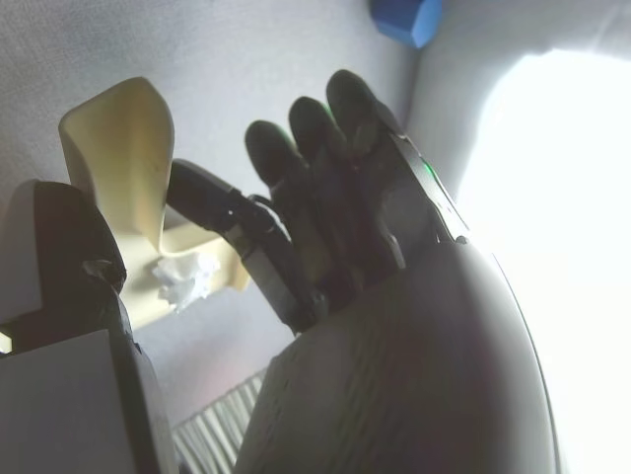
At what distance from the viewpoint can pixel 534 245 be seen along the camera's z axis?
328 millimetres

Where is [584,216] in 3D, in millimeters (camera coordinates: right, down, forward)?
(211, -30, 276)

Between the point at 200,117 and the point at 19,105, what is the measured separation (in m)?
0.076

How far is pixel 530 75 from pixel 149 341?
33.9cm

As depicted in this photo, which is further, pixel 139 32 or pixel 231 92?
pixel 231 92

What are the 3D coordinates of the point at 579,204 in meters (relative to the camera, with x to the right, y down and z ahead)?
(0.204, -0.040, 0.273)

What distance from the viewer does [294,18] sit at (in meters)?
0.185

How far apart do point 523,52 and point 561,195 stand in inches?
4.77

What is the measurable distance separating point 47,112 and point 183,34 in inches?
2.67

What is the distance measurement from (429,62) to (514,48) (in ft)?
0.244

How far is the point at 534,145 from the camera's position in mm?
268

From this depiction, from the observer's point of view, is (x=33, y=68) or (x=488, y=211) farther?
(x=488, y=211)

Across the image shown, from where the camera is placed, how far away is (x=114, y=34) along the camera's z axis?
0.131 metres

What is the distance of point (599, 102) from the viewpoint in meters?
0.215

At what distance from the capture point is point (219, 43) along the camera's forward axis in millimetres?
164

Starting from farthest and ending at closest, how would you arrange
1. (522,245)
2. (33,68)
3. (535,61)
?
(522,245) > (535,61) > (33,68)

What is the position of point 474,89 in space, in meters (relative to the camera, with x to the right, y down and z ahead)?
(0.116, -0.137, 0.273)

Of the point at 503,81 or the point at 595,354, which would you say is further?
the point at 595,354

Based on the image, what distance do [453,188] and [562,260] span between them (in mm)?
128

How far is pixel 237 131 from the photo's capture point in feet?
0.658

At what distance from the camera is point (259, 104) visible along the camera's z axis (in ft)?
0.659

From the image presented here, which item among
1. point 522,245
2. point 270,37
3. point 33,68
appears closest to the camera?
point 33,68

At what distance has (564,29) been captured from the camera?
20.3cm
